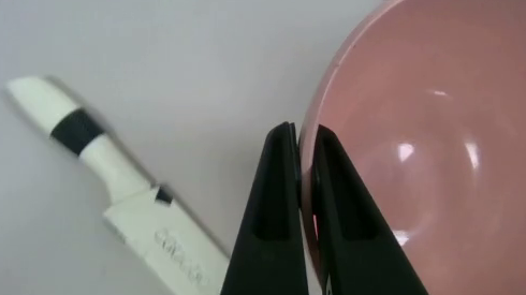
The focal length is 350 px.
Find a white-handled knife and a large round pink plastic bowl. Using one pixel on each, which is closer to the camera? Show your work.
White-handled knife: at (160, 232), depth ≈ 25.2 cm
Large round pink plastic bowl: at (467, 100), depth ≈ 15.5 cm
Compare the depths: 15.5 < 25.2
Closer to the camera: large round pink plastic bowl
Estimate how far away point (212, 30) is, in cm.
30.1
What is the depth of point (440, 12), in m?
0.127
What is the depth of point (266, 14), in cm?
31.3
